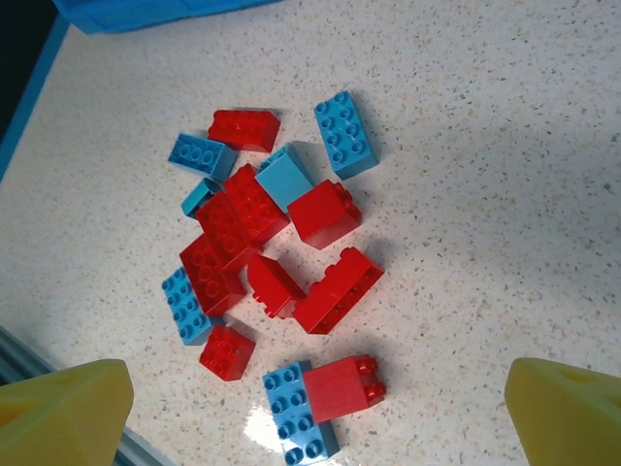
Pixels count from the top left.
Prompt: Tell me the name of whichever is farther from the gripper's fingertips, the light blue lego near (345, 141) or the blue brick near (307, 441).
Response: The light blue lego.

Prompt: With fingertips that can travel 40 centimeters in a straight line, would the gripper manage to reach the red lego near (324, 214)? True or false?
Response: True.

